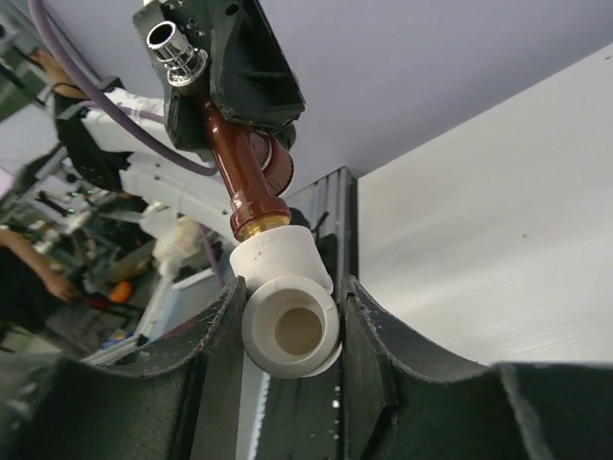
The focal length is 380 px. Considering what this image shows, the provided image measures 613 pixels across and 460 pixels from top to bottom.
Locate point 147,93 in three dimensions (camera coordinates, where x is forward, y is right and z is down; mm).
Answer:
(750, -321, -281)

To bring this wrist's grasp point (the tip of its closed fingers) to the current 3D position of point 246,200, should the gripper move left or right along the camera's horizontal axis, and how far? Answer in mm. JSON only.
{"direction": "left", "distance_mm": 23}

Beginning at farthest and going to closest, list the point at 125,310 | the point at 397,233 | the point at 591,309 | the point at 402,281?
the point at 125,310
the point at 397,233
the point at 402,281
the point at 591,309

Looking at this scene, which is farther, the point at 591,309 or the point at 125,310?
the point at 125,310

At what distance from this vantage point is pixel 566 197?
0.420m

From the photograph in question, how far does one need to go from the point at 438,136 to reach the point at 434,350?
65.1 cm

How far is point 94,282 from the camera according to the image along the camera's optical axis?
3.227m

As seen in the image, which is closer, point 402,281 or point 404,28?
point 402,281

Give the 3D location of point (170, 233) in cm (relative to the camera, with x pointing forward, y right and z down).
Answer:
(98.6, -35.6, 0.1)

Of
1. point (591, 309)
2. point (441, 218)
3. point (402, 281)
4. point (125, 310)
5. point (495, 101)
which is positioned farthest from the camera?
point (125, 310)

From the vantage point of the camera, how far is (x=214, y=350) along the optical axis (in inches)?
3.05

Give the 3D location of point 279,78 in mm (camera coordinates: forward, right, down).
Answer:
(220, -16, -91)

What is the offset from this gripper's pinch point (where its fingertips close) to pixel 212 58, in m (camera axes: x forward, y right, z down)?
(0.028, -0.041, -0.103)

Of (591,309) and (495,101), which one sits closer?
(591,309)

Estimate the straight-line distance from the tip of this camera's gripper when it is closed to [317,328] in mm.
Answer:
21

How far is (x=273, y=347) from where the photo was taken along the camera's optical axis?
5.24 inches

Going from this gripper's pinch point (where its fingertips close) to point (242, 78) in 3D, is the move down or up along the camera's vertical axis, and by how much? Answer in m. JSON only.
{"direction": "up", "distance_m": 0.099}

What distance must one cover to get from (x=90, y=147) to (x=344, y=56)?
0.442 meters

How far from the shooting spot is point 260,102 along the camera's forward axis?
198mm

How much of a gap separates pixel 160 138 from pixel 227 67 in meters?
0.253

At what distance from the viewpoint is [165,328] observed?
837mm

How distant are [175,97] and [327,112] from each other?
0.590 meters

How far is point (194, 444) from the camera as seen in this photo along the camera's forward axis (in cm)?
6.9

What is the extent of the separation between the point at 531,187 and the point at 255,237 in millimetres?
433

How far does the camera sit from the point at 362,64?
666mm

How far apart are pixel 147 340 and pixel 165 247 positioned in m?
0.244

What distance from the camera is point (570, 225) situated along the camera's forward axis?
395 millimetres
